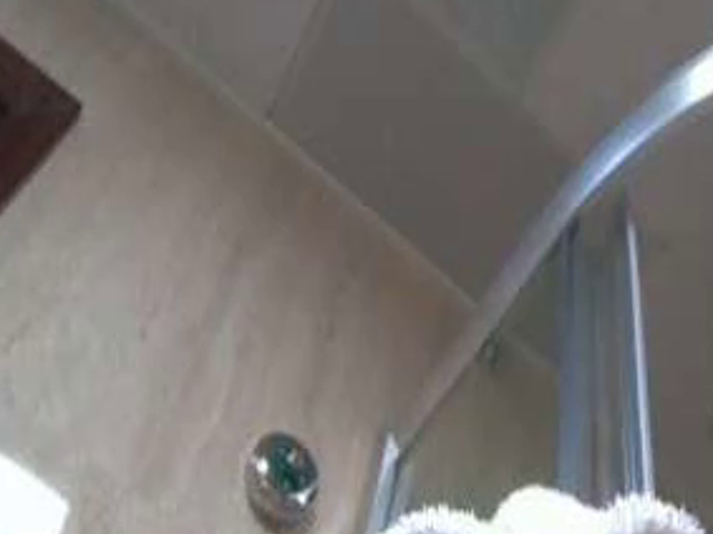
Could you work out the distance between point (517,147) and point (109,104)? Answer in centimeters. 59cm
Which is the closer of the two, point (517,147) or point (484,358)? Point (484,358)
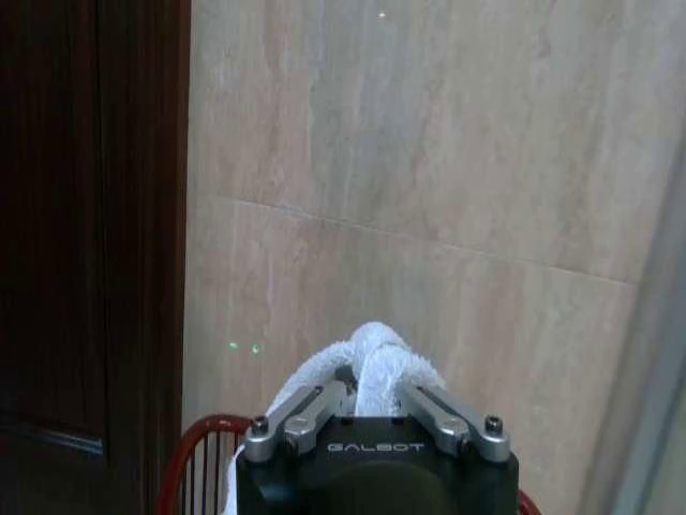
Could you work out the distance between point (309,433) and point (284,442)? Answer in centimeters. 1cm
